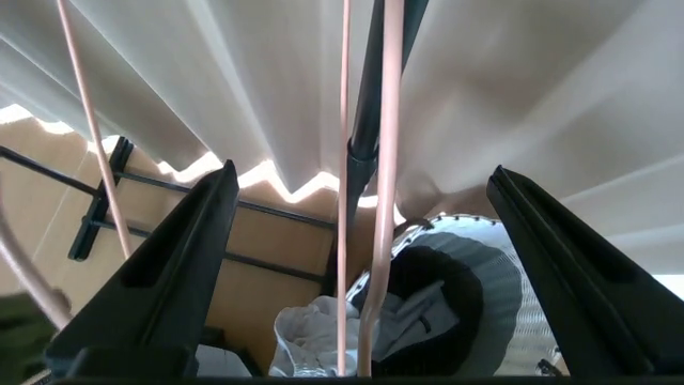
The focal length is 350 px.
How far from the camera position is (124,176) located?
1103 millimetres

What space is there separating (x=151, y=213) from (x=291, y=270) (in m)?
0.482

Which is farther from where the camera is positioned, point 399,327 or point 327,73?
point 399,327

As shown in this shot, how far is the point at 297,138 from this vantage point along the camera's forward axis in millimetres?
745

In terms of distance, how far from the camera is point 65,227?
107.0 cm

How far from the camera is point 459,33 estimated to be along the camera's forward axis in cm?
36.3

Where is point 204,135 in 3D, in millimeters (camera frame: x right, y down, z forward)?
(-318, -142, 802)

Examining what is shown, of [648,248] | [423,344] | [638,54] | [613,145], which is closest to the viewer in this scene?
[638,54]

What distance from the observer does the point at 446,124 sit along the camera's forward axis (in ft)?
1.771

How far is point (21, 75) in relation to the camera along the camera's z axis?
776 millimetres

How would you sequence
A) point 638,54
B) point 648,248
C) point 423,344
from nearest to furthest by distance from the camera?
point 638,54, point 648,248, point 423,344

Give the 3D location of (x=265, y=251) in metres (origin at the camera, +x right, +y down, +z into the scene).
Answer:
(-0.233, 0.171, 1.067)

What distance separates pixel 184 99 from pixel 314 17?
37.5cm

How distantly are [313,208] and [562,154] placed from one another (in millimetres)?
723

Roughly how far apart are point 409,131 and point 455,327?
67.1 centimetres

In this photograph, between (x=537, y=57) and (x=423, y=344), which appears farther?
(x=423, y=344)

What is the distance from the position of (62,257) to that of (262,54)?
1025mm

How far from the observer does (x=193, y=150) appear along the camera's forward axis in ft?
3.354

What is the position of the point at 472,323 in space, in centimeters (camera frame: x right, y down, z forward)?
(36.0, 34.8, 94.7)

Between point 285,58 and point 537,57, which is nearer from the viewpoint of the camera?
point 537,57

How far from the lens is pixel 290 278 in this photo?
1049mm

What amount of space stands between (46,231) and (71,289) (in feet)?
0.678

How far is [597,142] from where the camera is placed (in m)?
0.466
